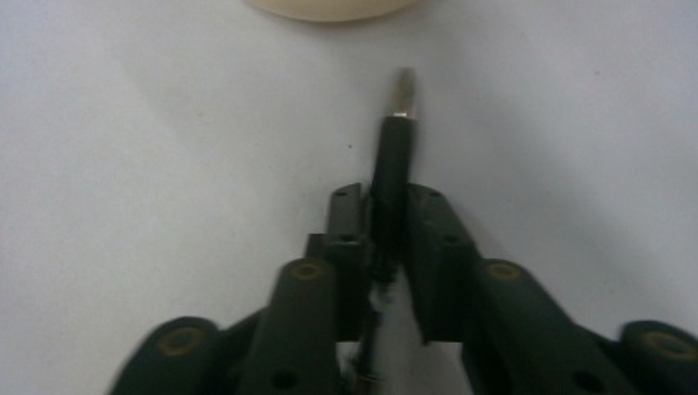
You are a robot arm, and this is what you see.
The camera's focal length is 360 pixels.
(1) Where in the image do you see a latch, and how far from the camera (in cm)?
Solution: Not visible
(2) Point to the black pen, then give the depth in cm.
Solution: x=395, y=148, 9 centimetres
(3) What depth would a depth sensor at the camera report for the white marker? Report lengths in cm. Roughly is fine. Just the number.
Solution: Not in view
